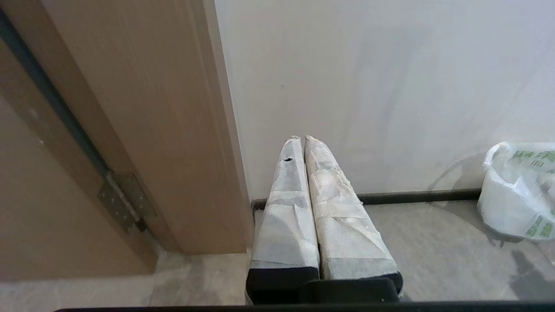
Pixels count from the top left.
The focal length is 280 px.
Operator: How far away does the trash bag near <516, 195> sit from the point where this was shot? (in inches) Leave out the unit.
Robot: 26.2
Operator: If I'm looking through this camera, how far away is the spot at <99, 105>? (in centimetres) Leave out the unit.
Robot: 46.8
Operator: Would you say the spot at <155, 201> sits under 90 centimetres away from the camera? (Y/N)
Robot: Y.
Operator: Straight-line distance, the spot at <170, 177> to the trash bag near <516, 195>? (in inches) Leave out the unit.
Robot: 31.4
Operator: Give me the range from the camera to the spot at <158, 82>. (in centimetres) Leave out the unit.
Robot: 42.5
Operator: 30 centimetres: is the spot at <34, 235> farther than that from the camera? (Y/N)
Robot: Y.
